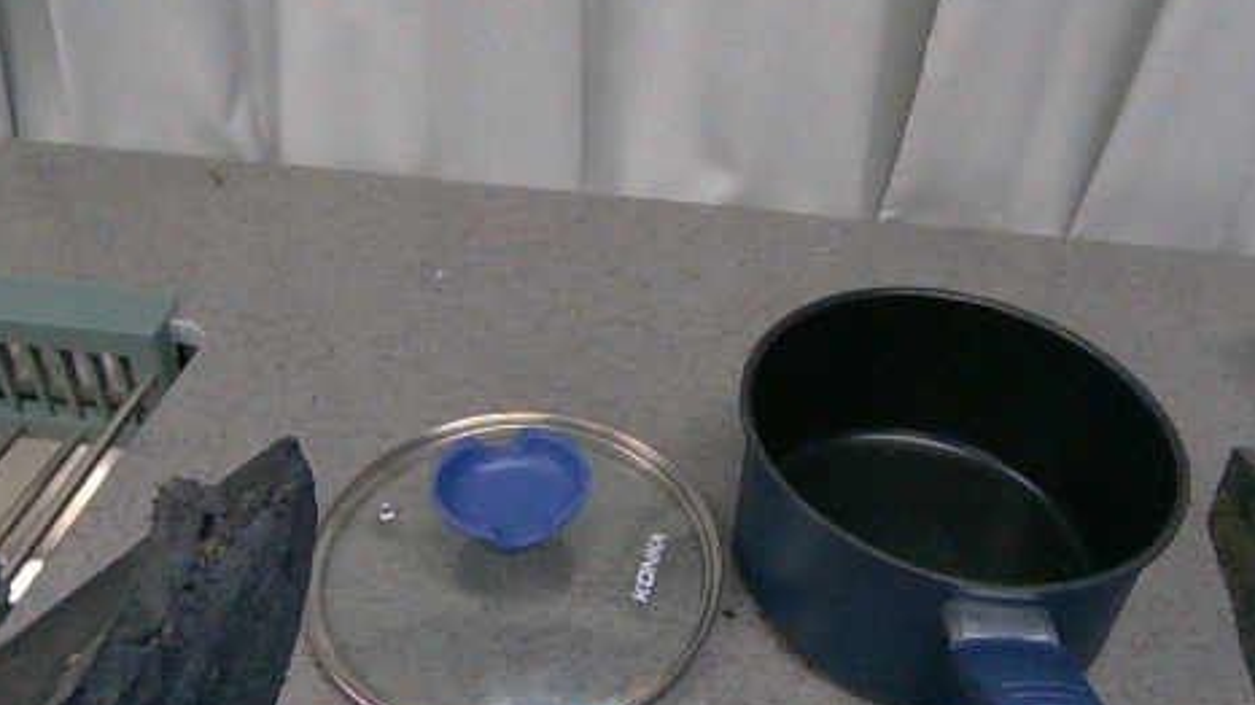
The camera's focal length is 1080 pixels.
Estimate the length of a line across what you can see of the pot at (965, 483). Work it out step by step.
Physical size ≈ 13.5 cm
Edge pixels: (754, 595), (1120, 600)
Apparent size = √((1120 − 754)² + (600 − 595)²) = 366 px
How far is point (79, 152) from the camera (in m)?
0.731
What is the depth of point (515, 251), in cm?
65.9
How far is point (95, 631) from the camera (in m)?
0.072
